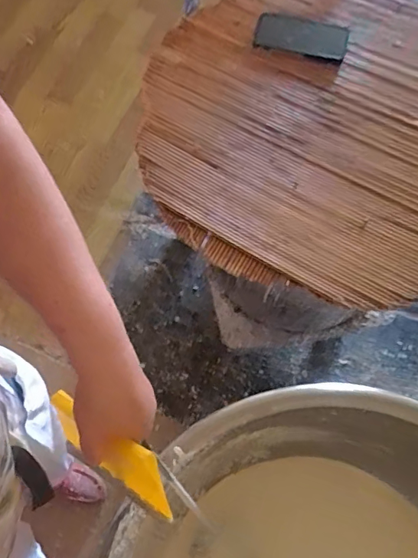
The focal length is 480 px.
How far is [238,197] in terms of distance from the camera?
794 mm

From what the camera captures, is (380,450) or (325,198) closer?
(380,450)

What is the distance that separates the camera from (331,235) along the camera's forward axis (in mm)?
759

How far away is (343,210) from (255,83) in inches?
10.95

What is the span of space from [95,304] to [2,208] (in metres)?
0.098

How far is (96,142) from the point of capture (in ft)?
5.491

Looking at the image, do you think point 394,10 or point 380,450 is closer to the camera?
point 380,450

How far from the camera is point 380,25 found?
901 mm

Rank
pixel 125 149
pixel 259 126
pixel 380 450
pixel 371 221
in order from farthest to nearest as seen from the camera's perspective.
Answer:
pixel 125 149 → pixel 259 126 → pixel 371 221 → pixel 380 450

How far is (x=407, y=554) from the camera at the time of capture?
0.699 meters

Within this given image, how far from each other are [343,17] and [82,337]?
0.794 metres

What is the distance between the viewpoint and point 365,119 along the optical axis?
32.83 inches

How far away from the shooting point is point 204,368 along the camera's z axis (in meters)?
1.285

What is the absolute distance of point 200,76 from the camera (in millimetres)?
902

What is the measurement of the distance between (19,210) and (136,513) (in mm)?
356

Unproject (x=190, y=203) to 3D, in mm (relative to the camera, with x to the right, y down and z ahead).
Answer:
(-35, -111, 802)

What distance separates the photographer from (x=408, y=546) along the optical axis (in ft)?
2.306

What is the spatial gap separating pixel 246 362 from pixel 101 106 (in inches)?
39.70

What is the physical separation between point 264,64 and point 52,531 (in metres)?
1.027

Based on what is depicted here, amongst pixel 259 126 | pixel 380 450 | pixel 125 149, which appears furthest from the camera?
pixel 125 149

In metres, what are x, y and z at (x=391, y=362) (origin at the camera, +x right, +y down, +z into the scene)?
(0.460, 0.226, 1.261)

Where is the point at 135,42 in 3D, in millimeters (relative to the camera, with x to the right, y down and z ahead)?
(-255, -739, 1725)

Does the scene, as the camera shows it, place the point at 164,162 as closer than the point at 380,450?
No
